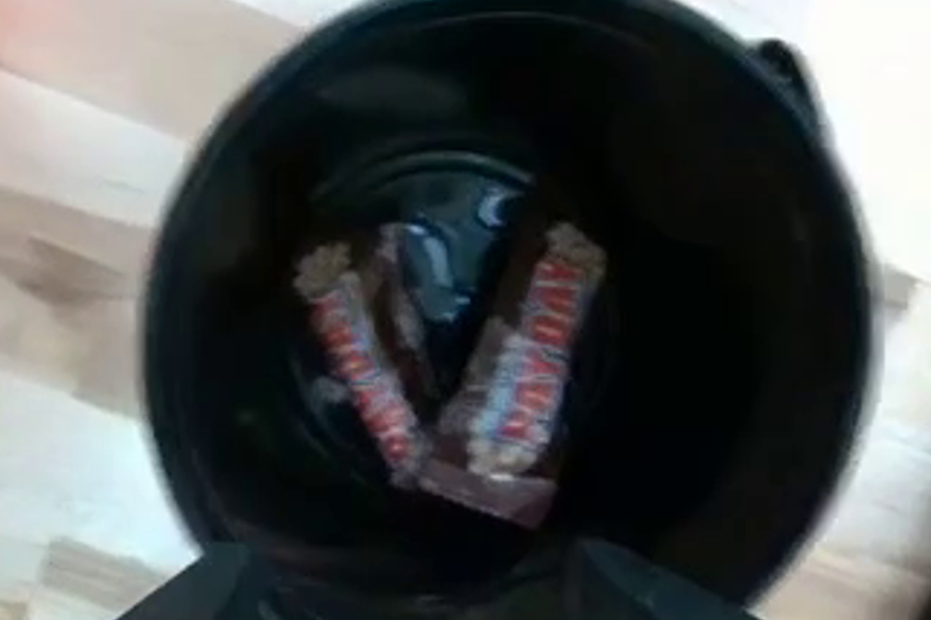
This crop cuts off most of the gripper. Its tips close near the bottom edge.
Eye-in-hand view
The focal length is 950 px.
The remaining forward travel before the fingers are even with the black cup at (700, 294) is 14.2 centimeters.
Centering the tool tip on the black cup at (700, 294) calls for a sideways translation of 7.9 centimeters to the right.
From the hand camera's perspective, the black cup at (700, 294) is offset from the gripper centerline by 0.5 centimeters up.
